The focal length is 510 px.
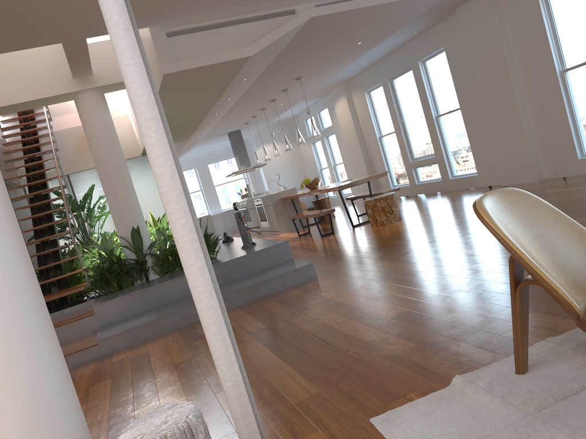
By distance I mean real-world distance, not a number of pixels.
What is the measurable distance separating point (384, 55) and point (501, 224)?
8.29 metres

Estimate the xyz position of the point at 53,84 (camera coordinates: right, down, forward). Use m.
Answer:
(-2.55, -1.44, 5.41)

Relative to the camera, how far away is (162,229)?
5947mm

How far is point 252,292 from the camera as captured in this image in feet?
15.8

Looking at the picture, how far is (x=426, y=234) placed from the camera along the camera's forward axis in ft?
18.4

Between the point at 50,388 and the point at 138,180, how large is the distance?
8661mm

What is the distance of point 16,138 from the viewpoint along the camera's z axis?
30.0 feet

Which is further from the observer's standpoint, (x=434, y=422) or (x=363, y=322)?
(x=363, y=322)

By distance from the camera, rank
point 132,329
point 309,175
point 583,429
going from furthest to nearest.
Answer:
point 309,175
point 132,329
point 583,429

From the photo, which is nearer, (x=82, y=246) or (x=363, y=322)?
(x=363, y=322)

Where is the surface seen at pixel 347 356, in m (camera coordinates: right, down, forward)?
(0.29, 0.74, 2.73)

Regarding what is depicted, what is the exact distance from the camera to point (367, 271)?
462cm

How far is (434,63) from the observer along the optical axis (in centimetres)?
862

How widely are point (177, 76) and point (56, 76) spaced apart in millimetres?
1514

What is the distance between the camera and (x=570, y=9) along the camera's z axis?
6073 mm

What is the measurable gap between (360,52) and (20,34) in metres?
4.88

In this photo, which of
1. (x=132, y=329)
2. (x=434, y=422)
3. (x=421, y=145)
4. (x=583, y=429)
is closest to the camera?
(x=583, y=429)

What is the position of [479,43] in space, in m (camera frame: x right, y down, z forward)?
(2.66, -2.51, 7.24)

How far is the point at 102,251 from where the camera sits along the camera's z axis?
612cm

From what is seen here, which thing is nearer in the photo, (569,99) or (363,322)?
(363,322)

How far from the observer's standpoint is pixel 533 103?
22.4ft

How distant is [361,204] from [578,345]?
944 cm

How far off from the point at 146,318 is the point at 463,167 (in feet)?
20.1
